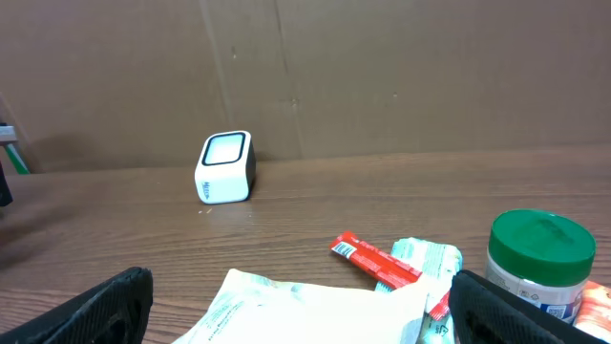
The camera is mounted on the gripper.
- How far should the end effector advance along its axis to be level with the green-lidded jar at <541, 247>? Spell it out.
- Ten centimetres.
- How big is the gap between the gripper tips and the white barcode scanner at <225, 167>? Spell it out.
- Forty-five centimetres.
- teleop check: sideways distance from claw to the green-lidded jar at <541, 247>? Spell it out.
- Seventeen centimetres to the right.
